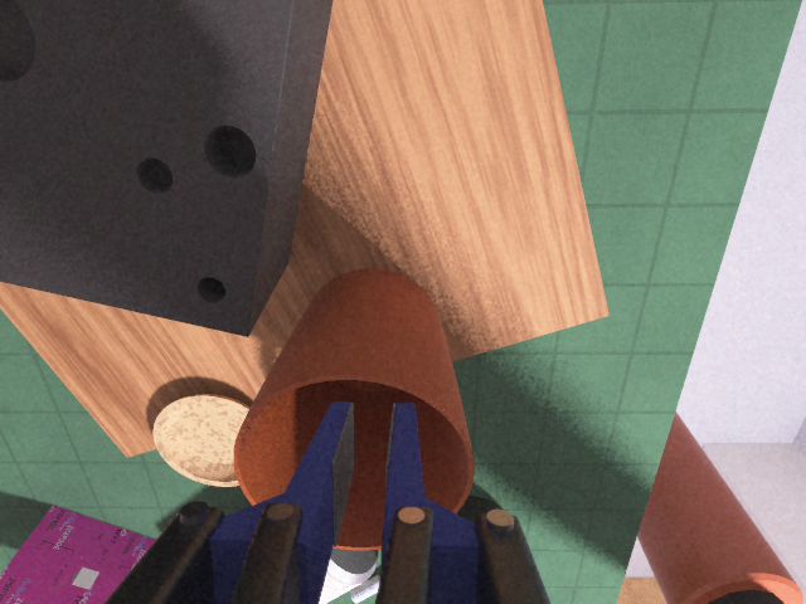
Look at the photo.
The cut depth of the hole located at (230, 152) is 1.5 cm.
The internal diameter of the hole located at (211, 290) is 1.1 cm.
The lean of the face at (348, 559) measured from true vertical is 0 degrees.
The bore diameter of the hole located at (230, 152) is 1.7 cm.
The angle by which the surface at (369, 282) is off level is 85 degrees.
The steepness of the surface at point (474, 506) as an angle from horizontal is 77 degrees.
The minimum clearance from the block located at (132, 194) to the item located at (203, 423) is 9.0 cm.
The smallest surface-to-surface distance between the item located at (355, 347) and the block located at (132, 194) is 1.6 cm.
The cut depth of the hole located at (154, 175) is 0.9 cm.
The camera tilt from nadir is 28 degrees.
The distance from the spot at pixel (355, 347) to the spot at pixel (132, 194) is 9.3 cm.
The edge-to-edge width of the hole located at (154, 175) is 1.2 cm.
